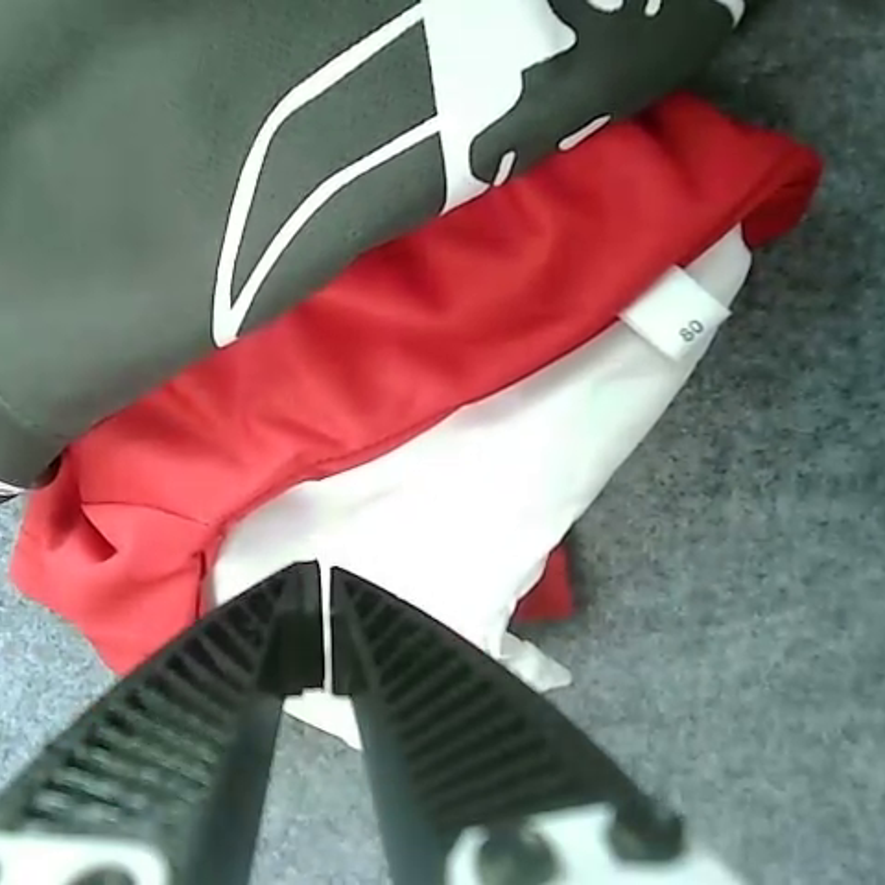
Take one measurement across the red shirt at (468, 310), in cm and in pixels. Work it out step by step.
Physical size: about 22.7 cm
Edge pixels: (35, 600), (748, 124)
Apparent size = sqrt((748 - 35)^2 + (600 - 124)^2) = 857 px
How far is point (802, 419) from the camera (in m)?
0.21
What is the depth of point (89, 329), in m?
0.17
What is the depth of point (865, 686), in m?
0.22
